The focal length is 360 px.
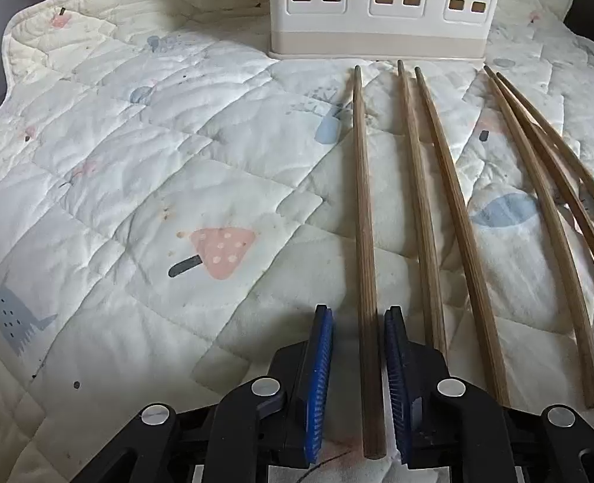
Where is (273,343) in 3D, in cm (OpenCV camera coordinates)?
(-0.9, 3.5, 12.3)

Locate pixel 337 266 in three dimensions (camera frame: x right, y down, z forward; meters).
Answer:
(0.016, 0.010, 0.141)

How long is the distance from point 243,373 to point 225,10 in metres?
0.363

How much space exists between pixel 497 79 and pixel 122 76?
306 mm

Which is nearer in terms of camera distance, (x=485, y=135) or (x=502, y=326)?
(x=502, y=326)

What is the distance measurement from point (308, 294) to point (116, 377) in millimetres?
80

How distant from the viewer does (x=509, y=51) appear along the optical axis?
0.281 metres

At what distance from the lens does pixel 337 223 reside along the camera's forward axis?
6.06 inches

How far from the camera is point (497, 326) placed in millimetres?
120

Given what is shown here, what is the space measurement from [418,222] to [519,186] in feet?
0.226

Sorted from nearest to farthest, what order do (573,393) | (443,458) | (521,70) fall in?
(443,458)
(573,393)
(521,70)

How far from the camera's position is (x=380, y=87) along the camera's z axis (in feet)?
0.739

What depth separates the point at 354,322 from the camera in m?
0.126

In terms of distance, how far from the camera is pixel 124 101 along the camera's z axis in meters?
0.233

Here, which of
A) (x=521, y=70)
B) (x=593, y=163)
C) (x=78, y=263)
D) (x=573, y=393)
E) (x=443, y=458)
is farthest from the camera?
(x=521, y=70)

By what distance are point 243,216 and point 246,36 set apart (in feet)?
0.726

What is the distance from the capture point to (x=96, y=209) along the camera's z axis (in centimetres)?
16.6

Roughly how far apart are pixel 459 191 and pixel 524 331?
7.3 cm

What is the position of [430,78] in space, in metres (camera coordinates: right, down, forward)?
(0.095, -0.121, 0.235)

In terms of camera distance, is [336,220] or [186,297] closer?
[186,297]

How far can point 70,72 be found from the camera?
0.947ft

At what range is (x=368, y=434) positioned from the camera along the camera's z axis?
10.0 cm

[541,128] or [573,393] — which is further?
[541,128]
